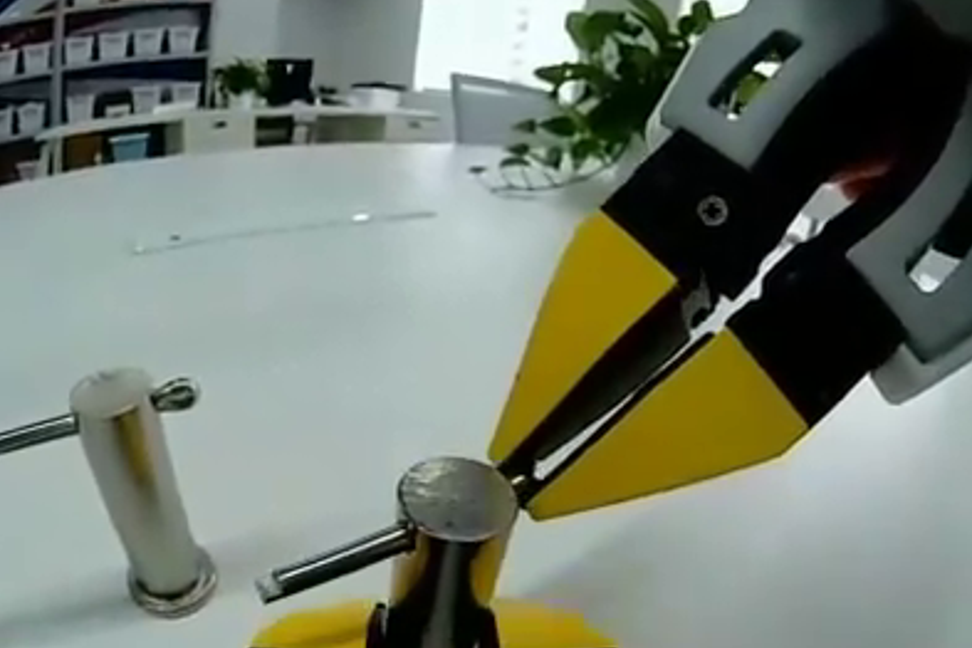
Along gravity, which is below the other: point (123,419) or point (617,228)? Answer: point (123,419)
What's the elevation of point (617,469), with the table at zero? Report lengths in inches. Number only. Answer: 2.9
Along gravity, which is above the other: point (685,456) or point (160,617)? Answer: point (685,456)
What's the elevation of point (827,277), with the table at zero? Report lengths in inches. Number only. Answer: 4.3
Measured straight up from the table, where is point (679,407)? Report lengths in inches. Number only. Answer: 3.4
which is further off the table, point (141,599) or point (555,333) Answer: point (555,333)
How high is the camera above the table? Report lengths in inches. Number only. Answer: 4.9
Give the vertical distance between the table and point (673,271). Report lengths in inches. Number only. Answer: 4.0
